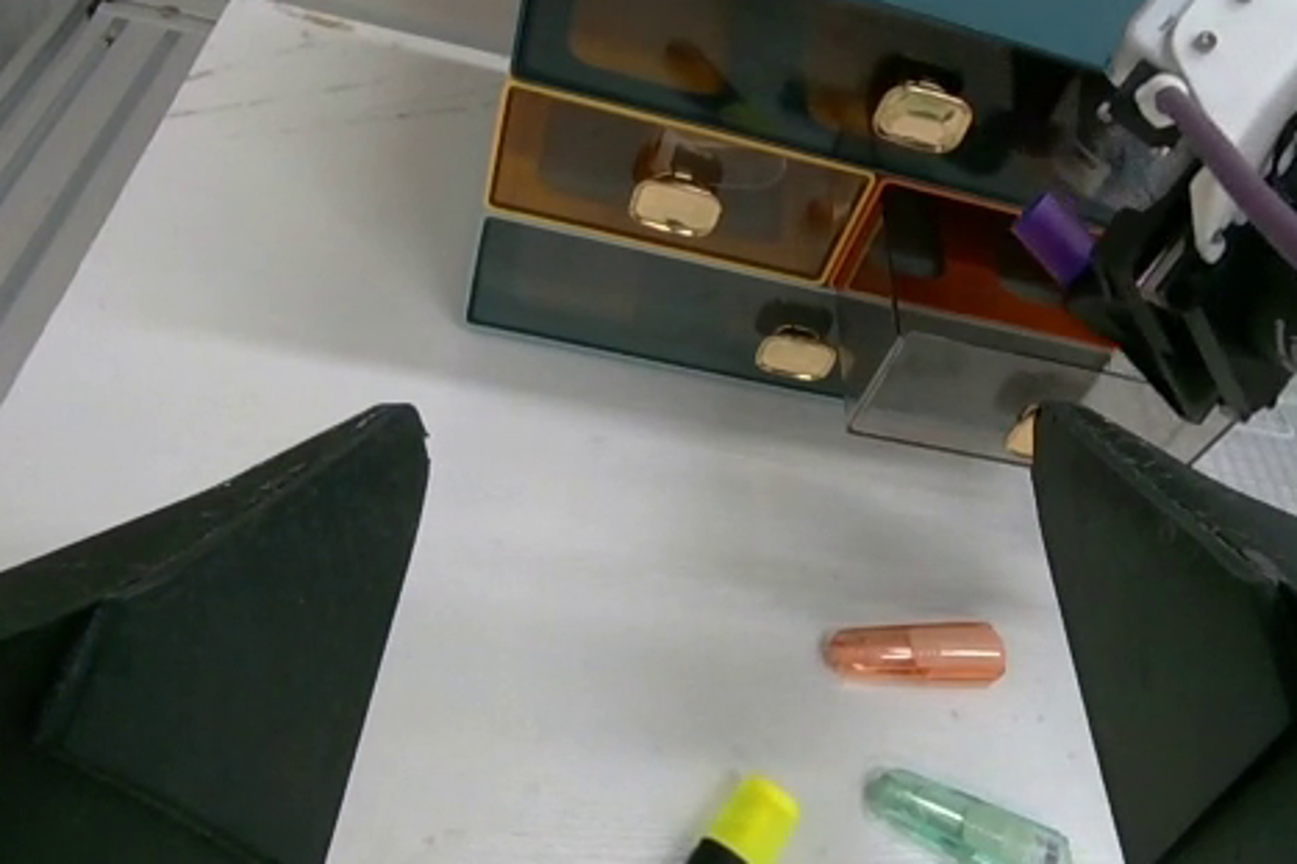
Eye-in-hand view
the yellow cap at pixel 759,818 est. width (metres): 0.025
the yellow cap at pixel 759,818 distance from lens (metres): 0.407
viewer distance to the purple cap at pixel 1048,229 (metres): 0.423
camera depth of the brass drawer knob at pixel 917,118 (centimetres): 44.6
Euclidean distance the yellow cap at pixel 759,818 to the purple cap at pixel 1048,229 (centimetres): 25.0
